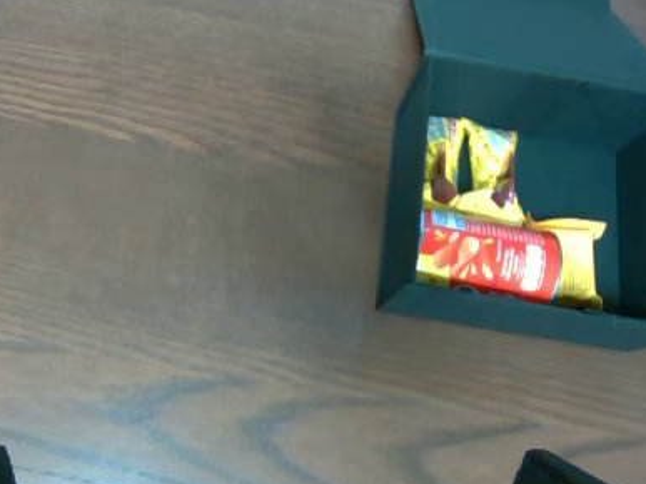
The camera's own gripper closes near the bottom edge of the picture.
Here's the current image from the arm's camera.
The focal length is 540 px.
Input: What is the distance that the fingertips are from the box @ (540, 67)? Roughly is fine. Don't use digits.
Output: Four hundred fourteen millimetres
